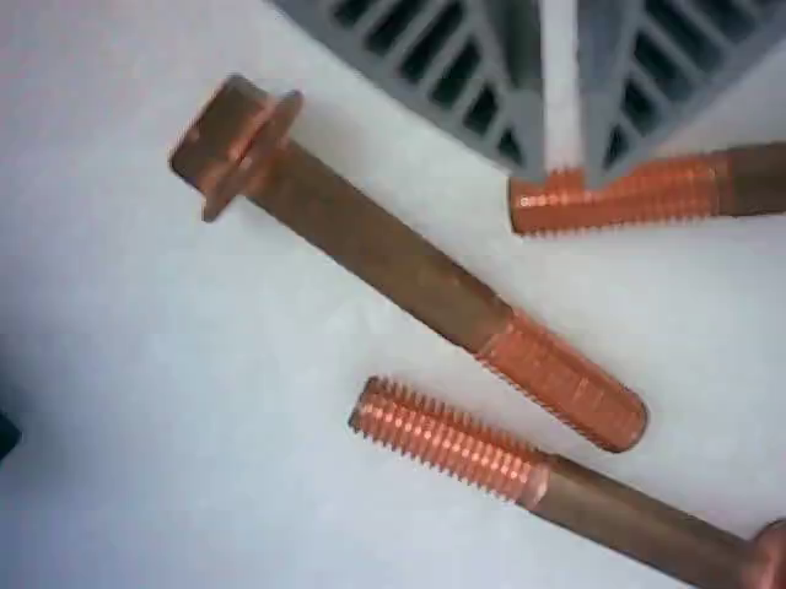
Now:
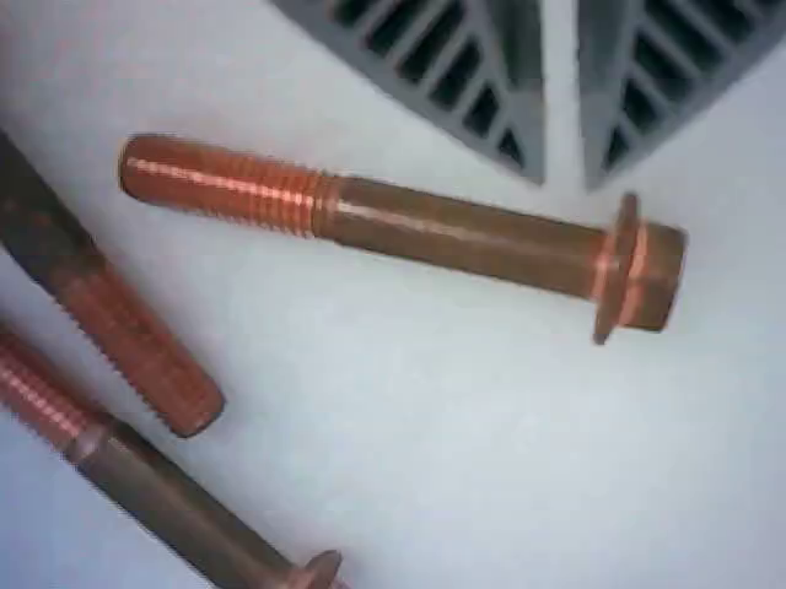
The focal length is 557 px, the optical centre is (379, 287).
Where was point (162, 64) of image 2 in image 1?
out of view
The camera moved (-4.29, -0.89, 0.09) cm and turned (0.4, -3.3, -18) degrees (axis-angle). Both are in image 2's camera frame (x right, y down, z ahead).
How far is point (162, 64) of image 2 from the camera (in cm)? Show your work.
In image 1: out of view, so can't triangulate
Depth ≈ 19.3 cm
